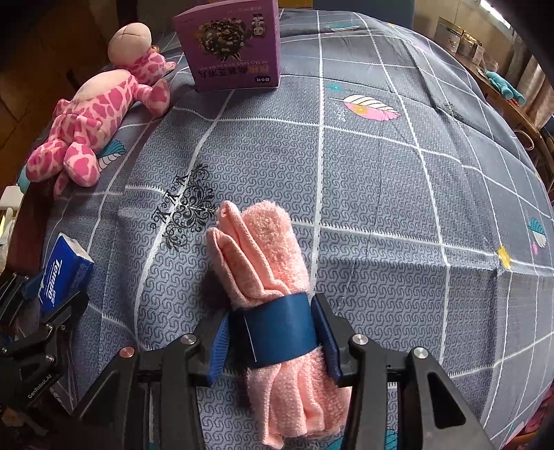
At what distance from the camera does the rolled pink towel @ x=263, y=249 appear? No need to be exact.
9cm
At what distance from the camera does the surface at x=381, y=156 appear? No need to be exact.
16cm
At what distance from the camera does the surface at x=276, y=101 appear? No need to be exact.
19cm
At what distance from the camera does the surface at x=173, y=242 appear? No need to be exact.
13cm
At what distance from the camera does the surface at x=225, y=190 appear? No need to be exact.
15cm
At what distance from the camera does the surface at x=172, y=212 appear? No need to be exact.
14cm
